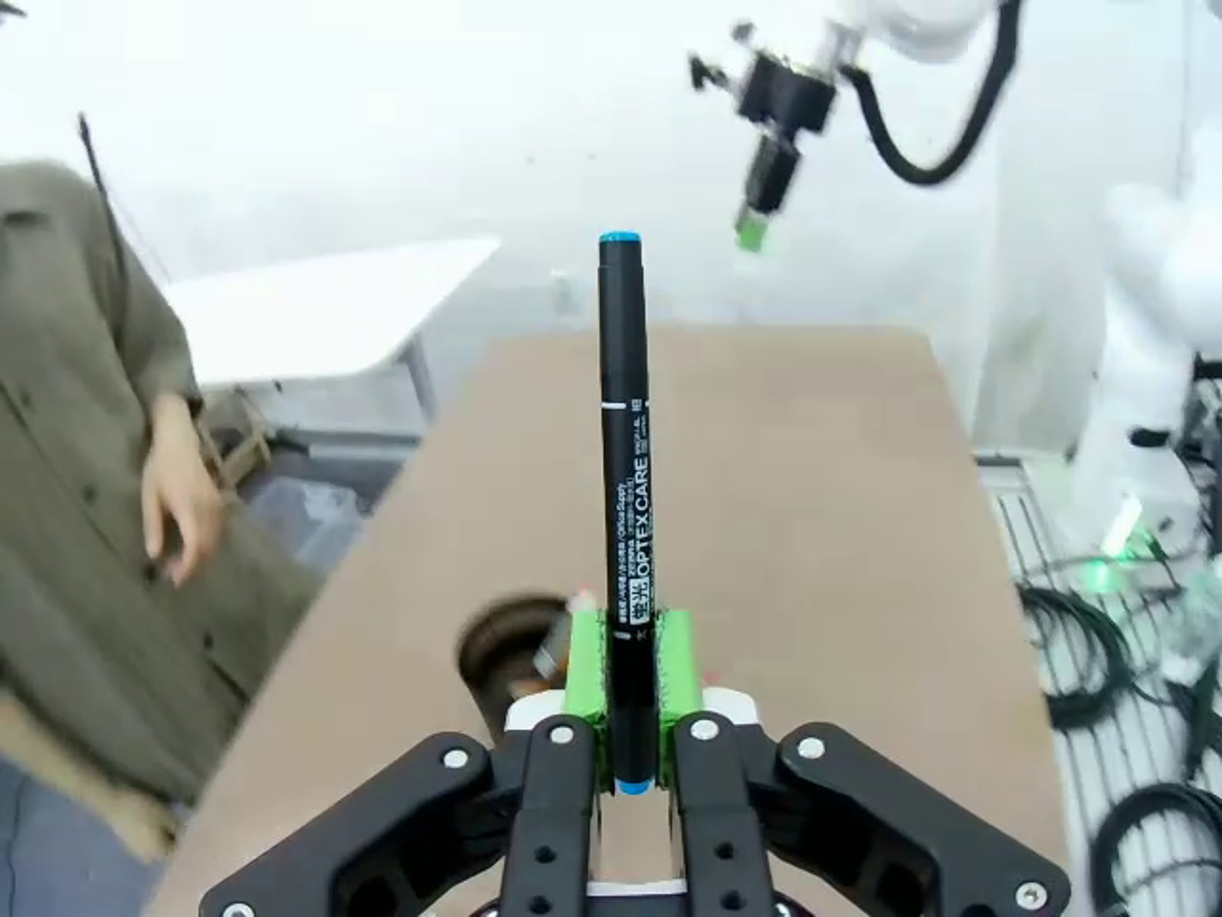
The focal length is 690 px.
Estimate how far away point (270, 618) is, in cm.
69.2
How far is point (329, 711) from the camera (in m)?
0.479
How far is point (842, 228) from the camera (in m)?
1.644
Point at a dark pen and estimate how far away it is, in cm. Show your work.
Pixel: (623, 518)
Endpoints: (623, 233), (635, 791)
Size in pixels = sqrt((635 - 623)^2 + (791 - 233)^2) = 558 px
Actual size: about 11.4 cm
Depth = focal length * actual size / size in pixels = 690 * 11.4 / 558 = 14.1 cm
